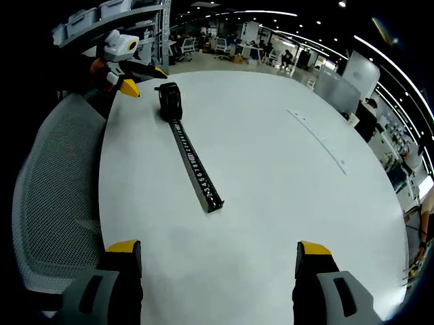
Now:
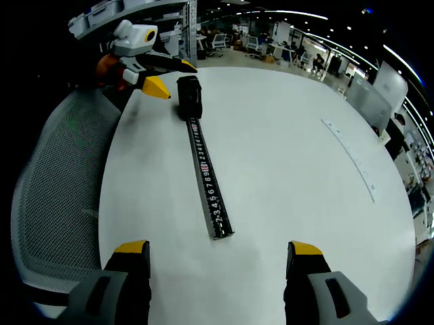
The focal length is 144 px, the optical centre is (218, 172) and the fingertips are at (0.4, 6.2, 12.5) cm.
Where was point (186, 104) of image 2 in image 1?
[168, 108]
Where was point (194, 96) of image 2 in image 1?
[175, 100]
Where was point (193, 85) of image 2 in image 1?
[173, 91]
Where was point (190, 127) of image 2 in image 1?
[174, 127]
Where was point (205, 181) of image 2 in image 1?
[197, 174]
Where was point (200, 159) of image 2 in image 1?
[187, 151]
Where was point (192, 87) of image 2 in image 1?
[172, 93]
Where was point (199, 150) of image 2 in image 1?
[185, 144]
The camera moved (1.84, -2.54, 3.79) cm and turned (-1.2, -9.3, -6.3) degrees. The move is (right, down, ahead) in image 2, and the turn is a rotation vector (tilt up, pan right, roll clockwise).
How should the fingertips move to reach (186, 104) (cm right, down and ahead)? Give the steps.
Match in image 1: (168, 108)
Lens distortion: too large to triangulate
Depth ≈ 26.3 cm
Right of the camera ≈ -6.4 cm
Down from the camera ≈ -13.7 cm
Offset = (right, down, depth) - fingertips = (-6.4, -13.7, 26.3) - (0.4, 6.2, 12.5) = (-6.8, -19.9, 13.8) cm
Would closing now pinch that exact spot? no
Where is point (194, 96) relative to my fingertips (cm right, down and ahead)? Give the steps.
Match in image 1: (175, 100)
Lens distortion: too large to triangulate
Depth ≈ 25.6 cm
Right of the camera ≈ -4.8 cm
Down from the camera ≈ -15.2 cm
Offset = (right, down, depth) - fingertips = (-4.8, -15.2, 25.6) - (0.4, 6.2, 12.5) = (-5.2, -21.4, 13.1) cm
Would closing now pinch that exact spot? no
